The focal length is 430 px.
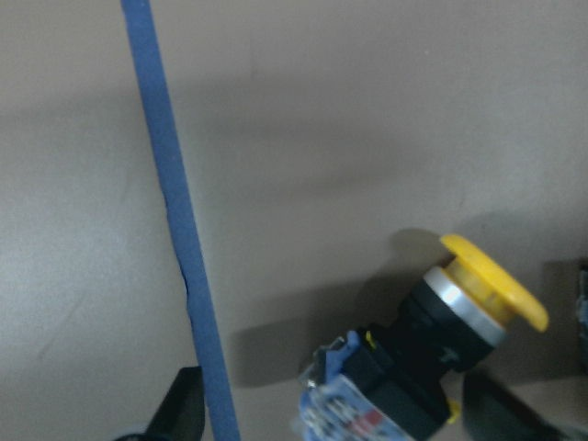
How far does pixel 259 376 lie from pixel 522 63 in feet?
0.47

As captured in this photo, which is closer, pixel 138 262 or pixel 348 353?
pixel 348 353

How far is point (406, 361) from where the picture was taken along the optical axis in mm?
124

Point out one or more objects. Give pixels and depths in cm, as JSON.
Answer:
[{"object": "yellow button", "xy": [478, 293], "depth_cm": 12.4}]

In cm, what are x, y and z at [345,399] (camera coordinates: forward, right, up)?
(12.5, 1.5, -5.2)

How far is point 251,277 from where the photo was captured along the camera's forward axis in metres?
0.16

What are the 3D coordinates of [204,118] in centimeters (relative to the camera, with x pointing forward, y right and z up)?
(15.1, -3.3, 3.7)

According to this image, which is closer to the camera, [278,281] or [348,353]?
[348,353]

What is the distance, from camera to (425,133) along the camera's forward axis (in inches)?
5.81

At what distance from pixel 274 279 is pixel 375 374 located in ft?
0.17

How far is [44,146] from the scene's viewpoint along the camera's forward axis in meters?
0.16

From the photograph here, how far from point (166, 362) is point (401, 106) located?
127 millimetres

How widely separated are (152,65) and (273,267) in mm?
84

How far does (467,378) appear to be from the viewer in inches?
5.62

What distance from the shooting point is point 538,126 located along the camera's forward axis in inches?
5.71

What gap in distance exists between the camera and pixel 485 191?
148 mm

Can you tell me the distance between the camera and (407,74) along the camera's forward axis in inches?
5.75
